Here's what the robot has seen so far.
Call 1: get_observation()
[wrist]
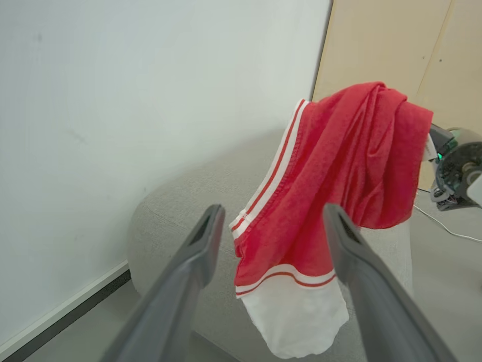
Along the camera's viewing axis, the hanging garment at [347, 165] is eight inches out.
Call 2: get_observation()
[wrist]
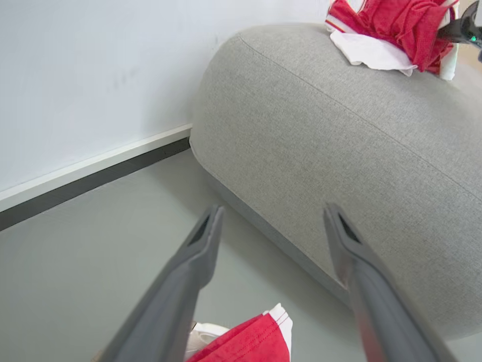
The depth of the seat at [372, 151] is eleven inches.
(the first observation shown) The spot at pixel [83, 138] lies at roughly twenty inches from the camera.
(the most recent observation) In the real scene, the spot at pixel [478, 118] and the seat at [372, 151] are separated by eight inches, point to point.
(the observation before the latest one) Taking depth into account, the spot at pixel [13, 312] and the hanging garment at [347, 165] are twenty-six inches apart.
